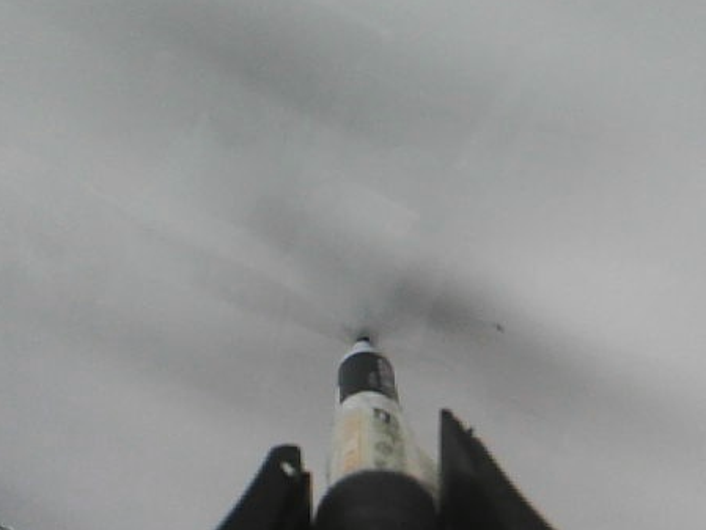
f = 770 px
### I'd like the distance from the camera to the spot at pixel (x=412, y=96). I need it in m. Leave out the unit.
0.183

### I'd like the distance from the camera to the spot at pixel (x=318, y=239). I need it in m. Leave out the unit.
0.204

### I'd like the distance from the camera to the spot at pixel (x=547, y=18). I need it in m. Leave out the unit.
0.170

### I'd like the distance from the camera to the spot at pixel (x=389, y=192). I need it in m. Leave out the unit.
0.195

